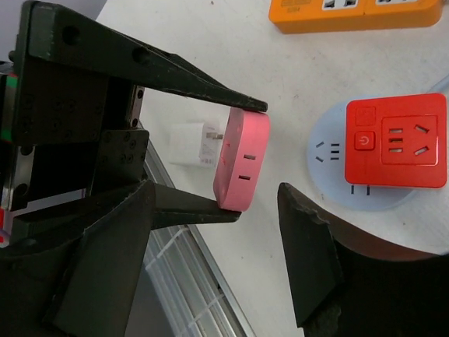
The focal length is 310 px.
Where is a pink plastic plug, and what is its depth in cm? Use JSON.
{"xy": [247, 135], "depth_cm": 17.5}
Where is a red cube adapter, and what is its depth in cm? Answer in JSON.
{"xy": [395, 134], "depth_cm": 19.6}
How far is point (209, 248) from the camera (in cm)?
38.2
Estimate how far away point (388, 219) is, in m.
0.270
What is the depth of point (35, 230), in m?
0.132
